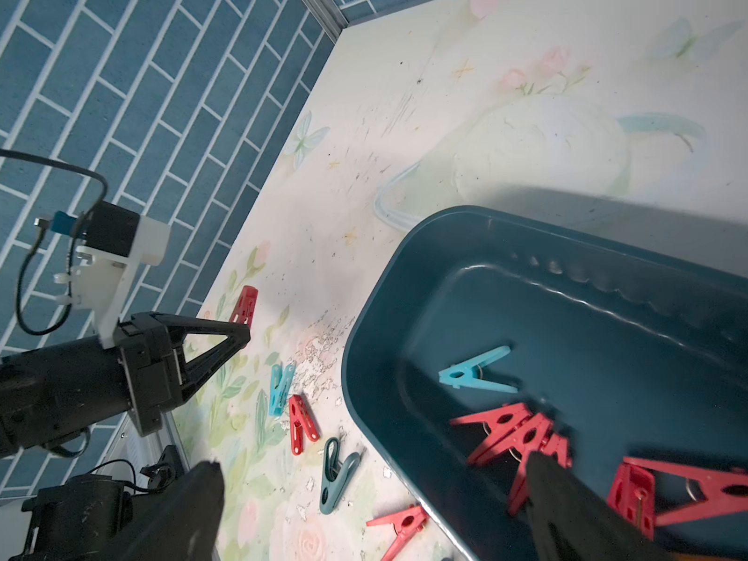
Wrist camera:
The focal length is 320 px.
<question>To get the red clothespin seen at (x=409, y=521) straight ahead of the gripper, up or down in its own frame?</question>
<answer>For pointing at the red clothespin seen at (x=409, y=521), the required vertical shift in the tool frame is down.</answer>
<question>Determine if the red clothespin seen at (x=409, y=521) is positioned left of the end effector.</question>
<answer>Nope.</answer>
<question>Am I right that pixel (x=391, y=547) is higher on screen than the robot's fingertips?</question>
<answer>Nope.</answer>
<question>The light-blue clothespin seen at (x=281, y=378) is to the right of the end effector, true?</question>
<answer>Nope.</answer>
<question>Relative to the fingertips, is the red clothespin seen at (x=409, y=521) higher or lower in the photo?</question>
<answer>In the photo, the red clothespin seen at (x=409, y=521) appears lower than the fingertips.</answer>
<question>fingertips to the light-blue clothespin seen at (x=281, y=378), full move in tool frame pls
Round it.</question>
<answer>Go 4 inches left, 7 inches down and 9 inches forward.</answer>
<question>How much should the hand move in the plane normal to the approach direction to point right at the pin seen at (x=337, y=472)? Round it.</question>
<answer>1 inch to the left and 7 inches down.</answer>
